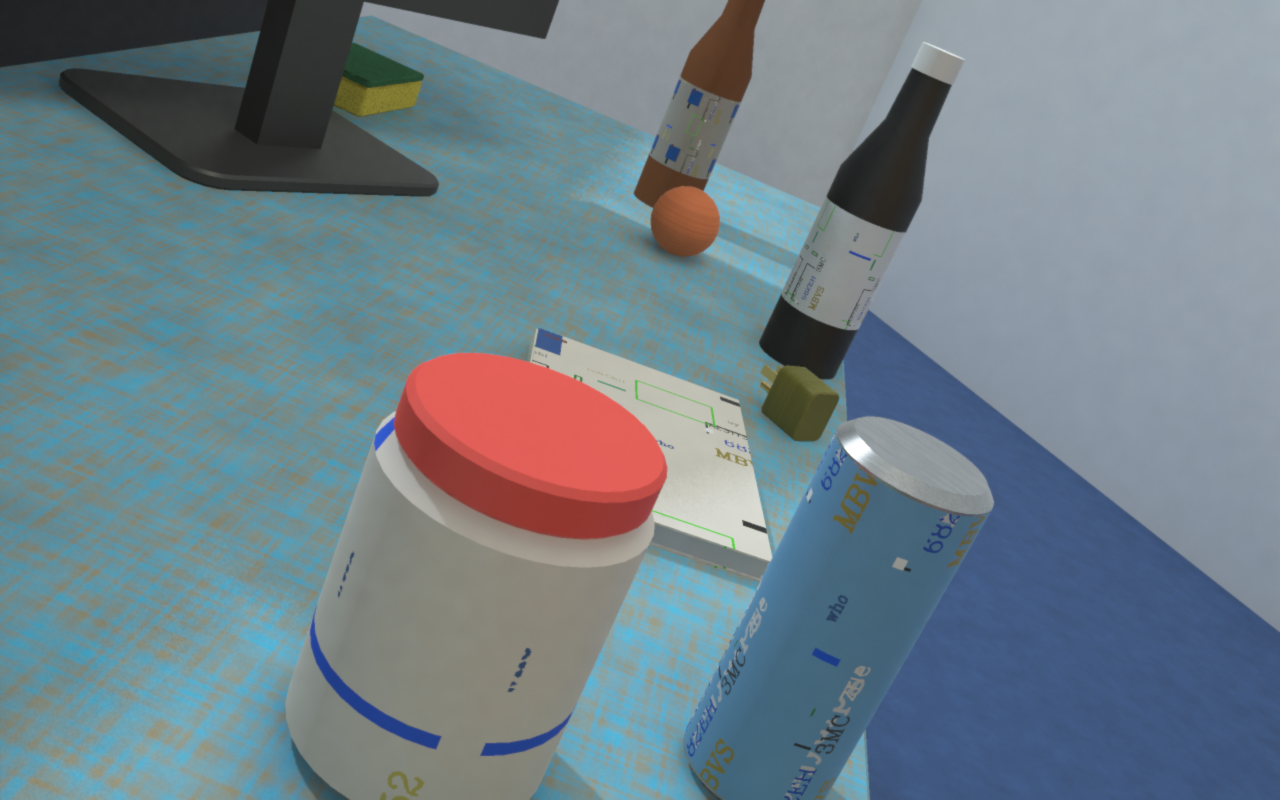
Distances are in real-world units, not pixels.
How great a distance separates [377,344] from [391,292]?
0.254 ft

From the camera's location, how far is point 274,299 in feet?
2.06

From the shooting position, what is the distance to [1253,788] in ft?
7.83

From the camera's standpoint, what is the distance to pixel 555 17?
155.76 inches

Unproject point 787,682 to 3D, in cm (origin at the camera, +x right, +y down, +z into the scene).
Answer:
(4.7, 8.9, 38.6)

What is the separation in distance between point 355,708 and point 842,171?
22.95 inches

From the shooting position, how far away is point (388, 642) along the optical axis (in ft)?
1.06

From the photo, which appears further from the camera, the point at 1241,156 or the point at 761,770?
the point at 1241,156

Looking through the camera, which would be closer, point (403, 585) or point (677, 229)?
point (403, 585)

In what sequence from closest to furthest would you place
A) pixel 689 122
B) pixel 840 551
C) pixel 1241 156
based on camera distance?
1. pixel 840 551
2. pixel 689 122
3. pixel 1241 156

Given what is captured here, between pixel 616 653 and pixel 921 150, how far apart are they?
1.548ft

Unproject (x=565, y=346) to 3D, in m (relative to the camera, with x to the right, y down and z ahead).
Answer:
(-0.042, -0.030, 0.692)

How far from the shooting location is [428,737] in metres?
0.33

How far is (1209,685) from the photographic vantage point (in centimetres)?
274.0

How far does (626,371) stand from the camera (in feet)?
2.28

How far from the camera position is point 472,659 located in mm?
319

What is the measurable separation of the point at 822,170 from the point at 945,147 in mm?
545
